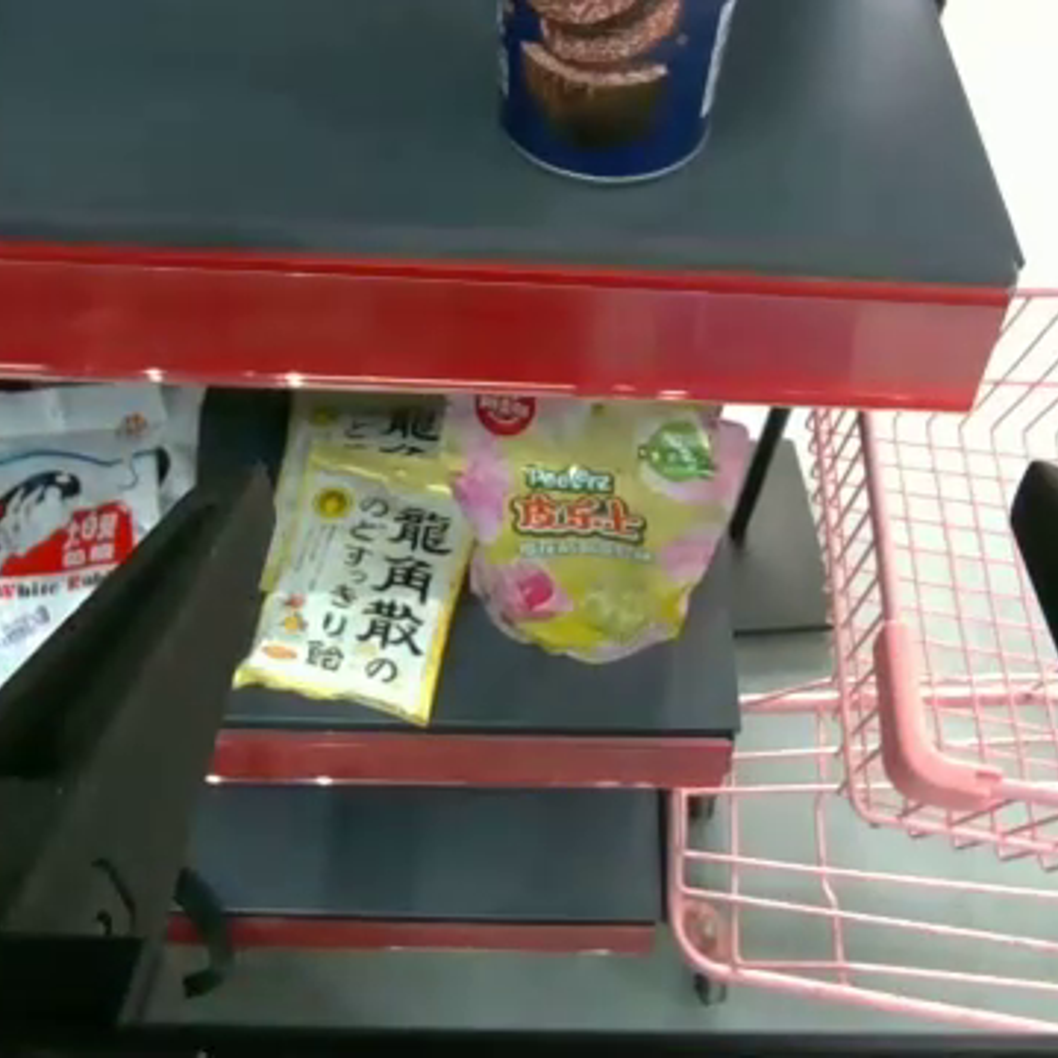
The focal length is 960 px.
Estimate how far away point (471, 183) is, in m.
0.285
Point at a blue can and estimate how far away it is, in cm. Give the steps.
Location: (609, 60)
Opposite edges: (504, 91), (715, 91)
Apparent span = 715 - 504 = 211 px
Physical span ≈ 6.1 cm
Distance from the camera = focal length × physical span / apparent span = 960 × 6.1 / 211 = 27.8 cm
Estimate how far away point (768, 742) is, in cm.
113.9
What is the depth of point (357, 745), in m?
0.635
